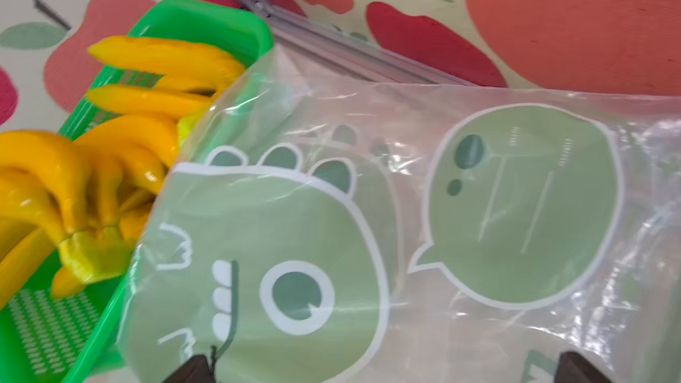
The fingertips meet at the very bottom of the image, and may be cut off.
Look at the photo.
1. How far ahead of your fingertips is the green basket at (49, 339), counting only the way the gripper faces?
A: 13.6 inches
B: 4.2 inches
C: 2.3 inches
D: 7.5 inches
D
2. right of the claw: the green basket?
A: No
B: Yes
A
